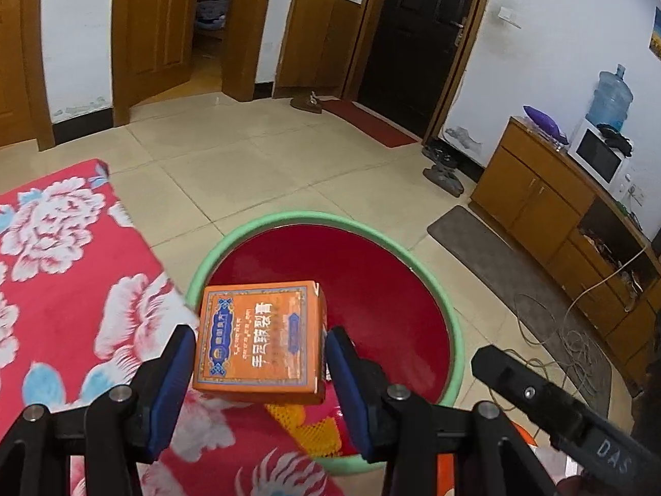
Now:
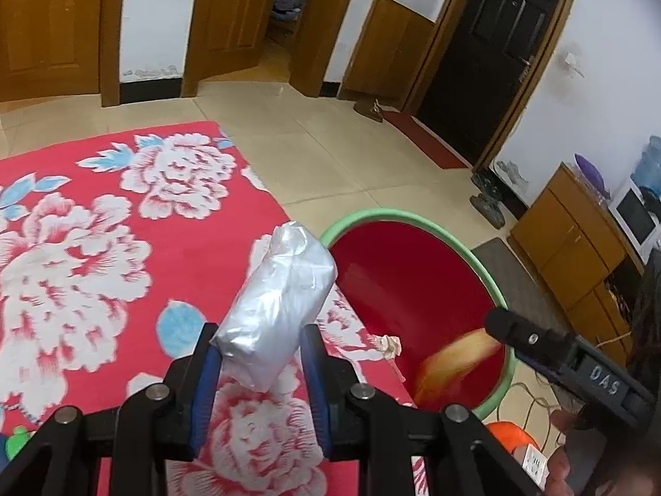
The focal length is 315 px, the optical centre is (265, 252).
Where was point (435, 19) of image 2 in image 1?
[360, 0]
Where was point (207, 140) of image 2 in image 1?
[82, 182]
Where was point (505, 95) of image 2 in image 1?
[443, 62]
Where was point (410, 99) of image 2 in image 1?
[348, 85]
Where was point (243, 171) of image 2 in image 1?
[111, 209]
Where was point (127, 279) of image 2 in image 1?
[0, 345]
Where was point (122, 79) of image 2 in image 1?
[53, 120]
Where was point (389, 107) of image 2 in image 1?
[327, 96]
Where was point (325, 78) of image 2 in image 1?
[256, 80]
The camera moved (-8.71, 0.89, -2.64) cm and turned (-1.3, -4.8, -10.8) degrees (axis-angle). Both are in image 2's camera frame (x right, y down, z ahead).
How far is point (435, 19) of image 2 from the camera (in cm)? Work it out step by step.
Same point in image 1: (360, 0)
Lens distortion: too large to triangulate
Depth ~ 171.2 cm
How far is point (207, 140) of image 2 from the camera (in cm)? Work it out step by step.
Same point in image 1: (82, 182)
Lens distortion: too large to triangulate
Depth ~ 32.3 cm
